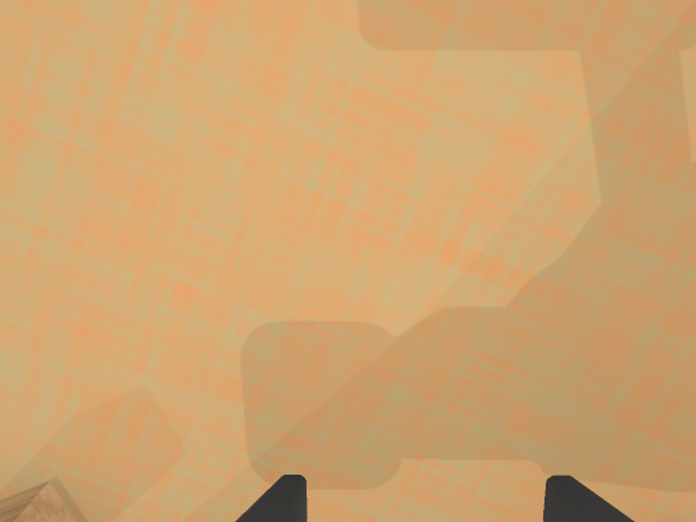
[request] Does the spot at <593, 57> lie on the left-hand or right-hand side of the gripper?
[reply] right
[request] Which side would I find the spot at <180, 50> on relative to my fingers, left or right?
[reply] left
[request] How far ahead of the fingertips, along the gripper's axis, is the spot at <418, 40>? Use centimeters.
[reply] approx. 1.2 cm
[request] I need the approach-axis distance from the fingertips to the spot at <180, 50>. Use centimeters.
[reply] approx. 1.3 cm
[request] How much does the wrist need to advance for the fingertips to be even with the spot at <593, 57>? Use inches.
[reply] approx. 0.5 in
